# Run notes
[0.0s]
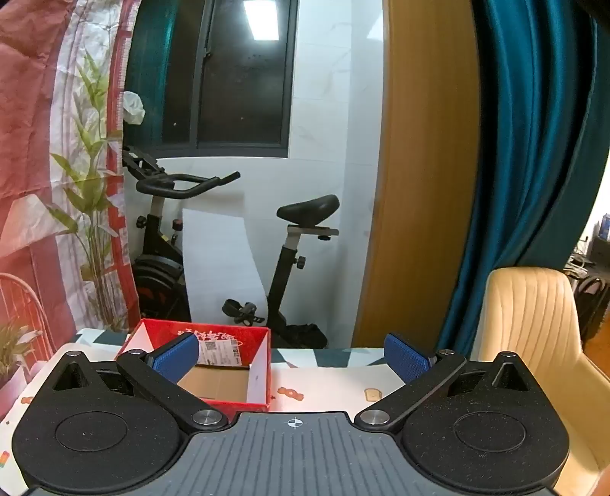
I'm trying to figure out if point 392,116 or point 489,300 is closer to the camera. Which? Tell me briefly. Point 489,300, I think.
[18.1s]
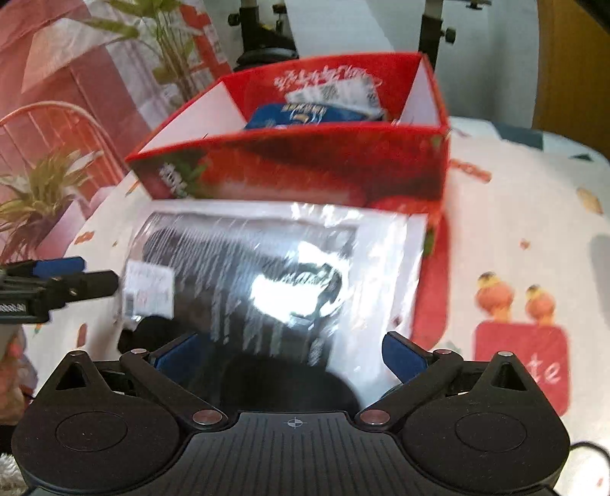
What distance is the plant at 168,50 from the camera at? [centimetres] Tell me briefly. 53.9 centimetres.
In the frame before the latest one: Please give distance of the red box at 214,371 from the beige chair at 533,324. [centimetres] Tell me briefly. approx 79.3 centimetres
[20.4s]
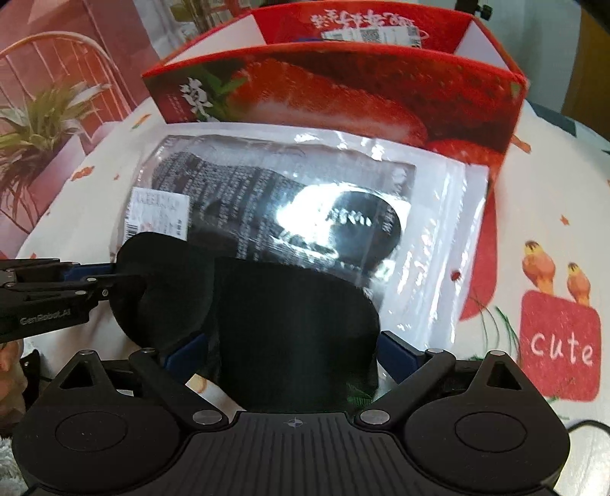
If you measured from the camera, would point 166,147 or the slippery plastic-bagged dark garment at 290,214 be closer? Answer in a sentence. The closer one is the slippery plastic-bagged dark garment at 290,214.
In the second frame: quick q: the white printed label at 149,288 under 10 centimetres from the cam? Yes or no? no
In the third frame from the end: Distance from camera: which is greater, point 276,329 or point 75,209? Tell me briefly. Point 276,329, by depth.
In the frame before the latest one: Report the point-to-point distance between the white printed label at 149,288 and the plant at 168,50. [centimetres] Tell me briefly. Somewhere around 69.0 centimetres.
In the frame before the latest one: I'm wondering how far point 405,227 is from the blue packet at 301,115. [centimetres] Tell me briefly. Roughly 19.9 centimetres in a straight line.
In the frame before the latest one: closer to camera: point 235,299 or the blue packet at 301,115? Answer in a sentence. That's point 235,299.
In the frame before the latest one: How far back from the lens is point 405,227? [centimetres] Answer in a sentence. It's 20.0 centimetres away.
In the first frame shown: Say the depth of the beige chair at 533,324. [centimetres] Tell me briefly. Around 49.5 centimetres.
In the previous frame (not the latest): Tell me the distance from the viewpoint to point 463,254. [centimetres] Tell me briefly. About 22.8 centimetres.
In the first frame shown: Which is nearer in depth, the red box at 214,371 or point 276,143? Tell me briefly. The red box at 214,371, I think.
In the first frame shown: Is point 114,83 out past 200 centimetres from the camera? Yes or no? no
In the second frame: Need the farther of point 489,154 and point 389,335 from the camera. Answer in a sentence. Point 489,154 is further.
